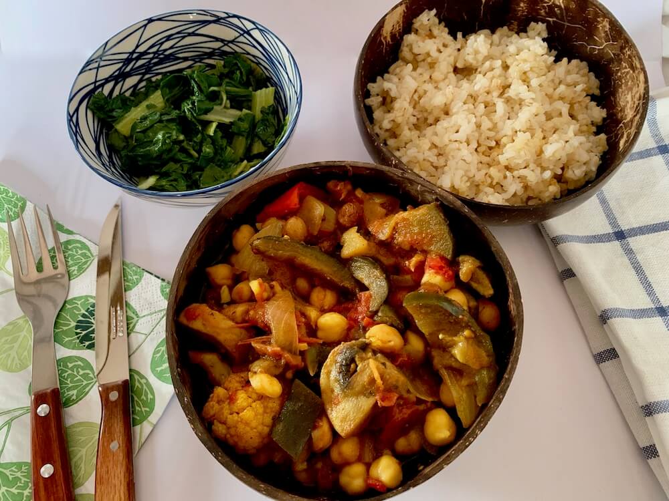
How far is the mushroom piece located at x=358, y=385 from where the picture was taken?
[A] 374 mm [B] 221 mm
[A]
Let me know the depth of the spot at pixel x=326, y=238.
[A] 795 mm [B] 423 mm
[B]
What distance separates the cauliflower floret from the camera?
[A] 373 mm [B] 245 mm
[A]
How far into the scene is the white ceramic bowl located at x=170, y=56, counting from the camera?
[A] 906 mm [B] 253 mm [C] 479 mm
[C]
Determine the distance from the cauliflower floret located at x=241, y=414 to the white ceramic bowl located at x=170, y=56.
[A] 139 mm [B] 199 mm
[B]
